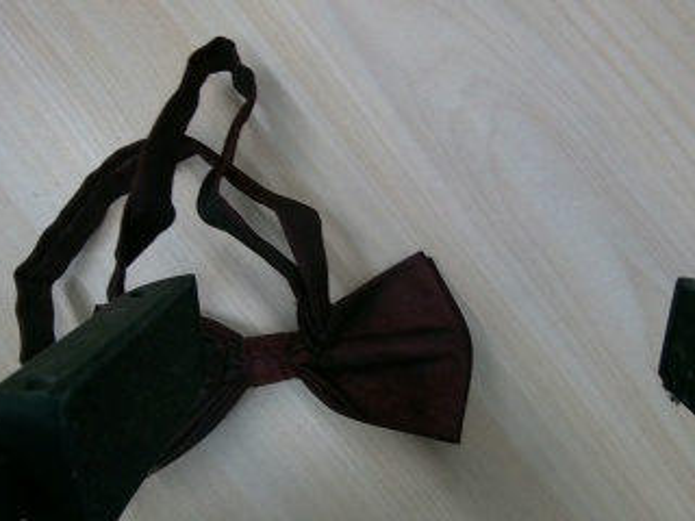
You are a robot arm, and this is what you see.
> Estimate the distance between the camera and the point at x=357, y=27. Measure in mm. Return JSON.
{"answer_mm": 167}
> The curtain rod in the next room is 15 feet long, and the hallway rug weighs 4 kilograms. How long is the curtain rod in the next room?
15 feet.
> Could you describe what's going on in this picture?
A dark red bow tie lies on a pale, wood-grained surface, with its strap looped loosely above it. Dark gripper jaws come in from the left and right edges, and the left one covers part of the bow.
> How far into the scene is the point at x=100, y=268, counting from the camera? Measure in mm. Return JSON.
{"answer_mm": 167}
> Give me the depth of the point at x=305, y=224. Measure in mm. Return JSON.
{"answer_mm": 138}
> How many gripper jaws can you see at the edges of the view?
Two.
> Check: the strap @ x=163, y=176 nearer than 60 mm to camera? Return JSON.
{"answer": false}
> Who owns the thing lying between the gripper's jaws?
I can't tell from the photo.
